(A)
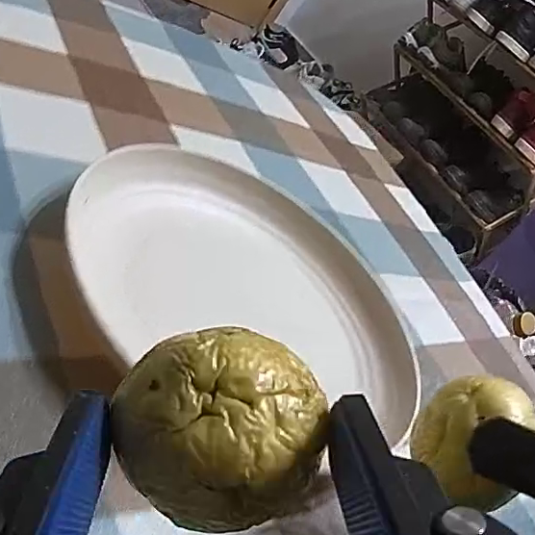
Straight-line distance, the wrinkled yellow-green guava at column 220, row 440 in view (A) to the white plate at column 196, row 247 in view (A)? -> approximately 208 mm
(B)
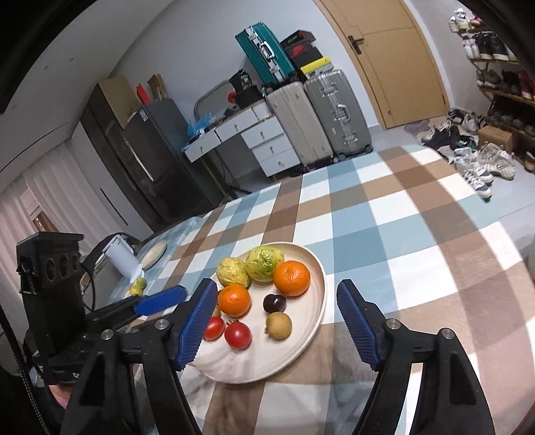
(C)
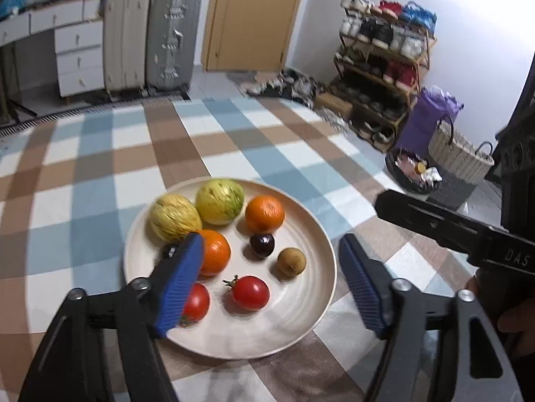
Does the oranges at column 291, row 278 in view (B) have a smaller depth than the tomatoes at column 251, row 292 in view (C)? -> no
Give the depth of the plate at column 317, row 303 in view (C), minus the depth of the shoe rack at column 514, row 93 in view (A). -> -1349 mm
